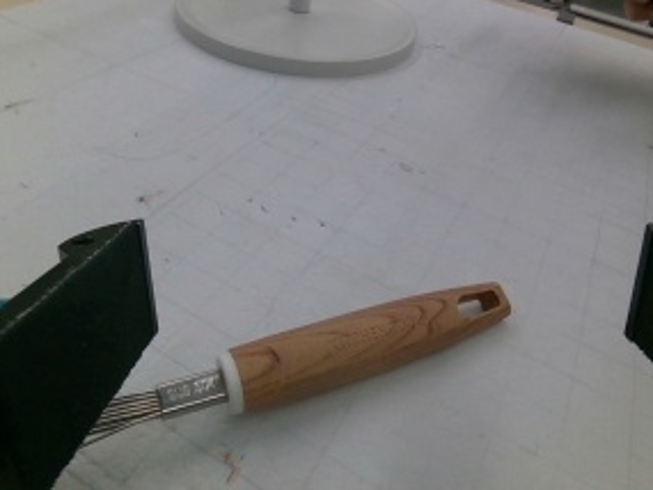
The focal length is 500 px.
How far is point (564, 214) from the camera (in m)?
0.282
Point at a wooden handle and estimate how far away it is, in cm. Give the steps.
Location: (326, 356)
Opposite edges: (363, 311), (381, 372)
Size in pixels = √((381 − 363)² + (372 − 311)²) = 64 px
Physical size ≈ 2.2 cm
Distance = focal length × physical size ÷ size in pixels = 500 × 2.2 ÷ 64 = 17.2 cm
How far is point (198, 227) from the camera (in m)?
0.229
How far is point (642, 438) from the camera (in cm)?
17.7
